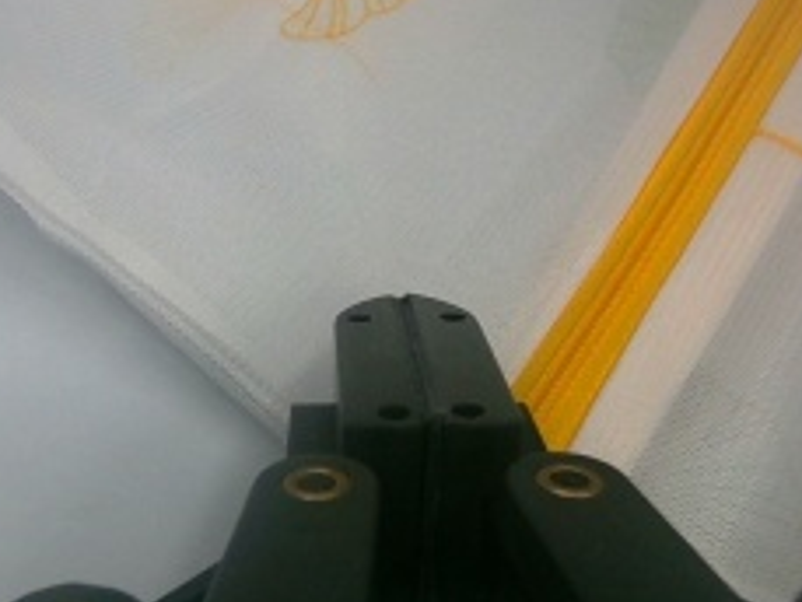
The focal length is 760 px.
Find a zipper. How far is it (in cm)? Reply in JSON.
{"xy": [677, 180], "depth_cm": 12.8}
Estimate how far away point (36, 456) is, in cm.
10.7
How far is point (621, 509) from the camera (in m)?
0.069
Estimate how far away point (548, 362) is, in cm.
10.8
